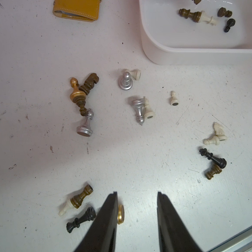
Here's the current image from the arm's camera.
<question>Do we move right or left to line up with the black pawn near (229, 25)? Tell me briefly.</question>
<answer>Right.</answer>
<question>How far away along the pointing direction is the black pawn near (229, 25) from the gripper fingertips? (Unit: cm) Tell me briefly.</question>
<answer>Approx. 28.9 cm.</answer>
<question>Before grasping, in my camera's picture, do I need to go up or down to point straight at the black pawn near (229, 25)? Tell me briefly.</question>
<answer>That's a move up.</answer>
